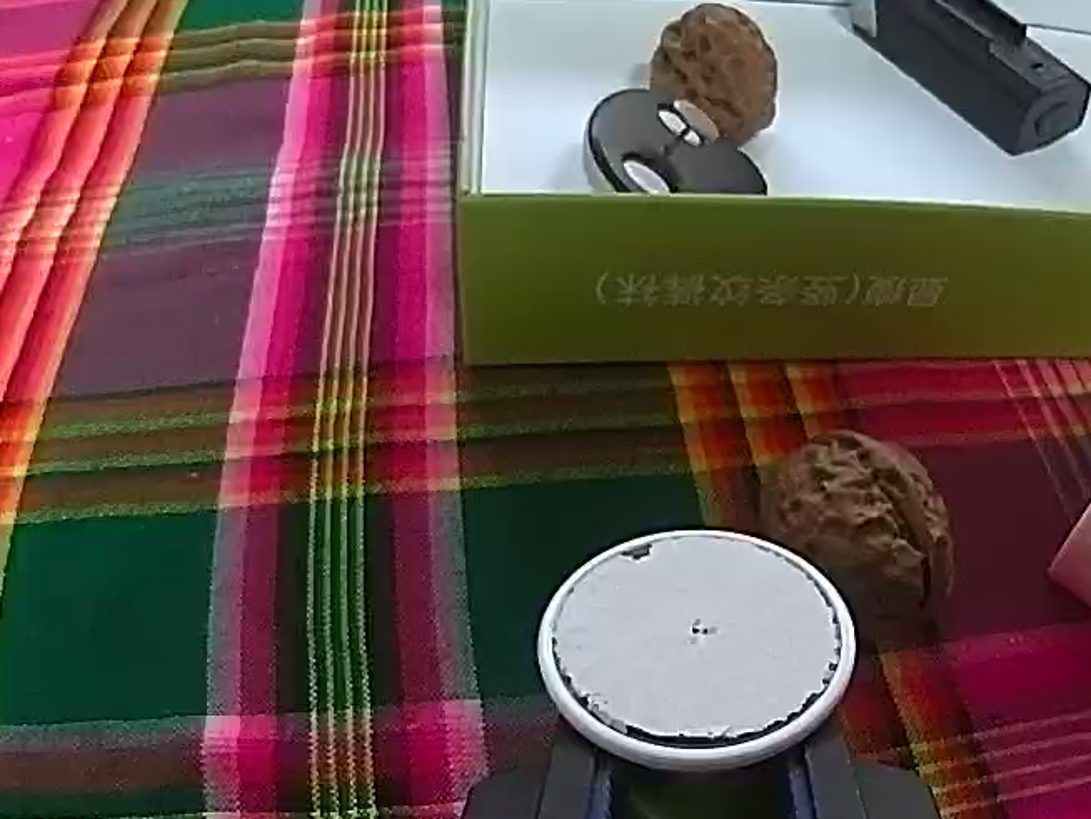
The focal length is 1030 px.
Does moving the green box seen at x=893, y=234 to where the white lid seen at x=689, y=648 is mean moving it farther from the camera or closer to the camera?
A. closer
B. farther
A. closer
Is the white lid narrow enough relative to a 1.4 cm gripper opening?
A. Yes
B. No
B. No
Moving the green box seen at x=893, y=234 horizontally to reach the white lid: right or left?
A. right
B. left
B. left
Picture-wise, is the white lid up or down from the walnut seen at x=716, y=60?
A. down
B. up
A. down
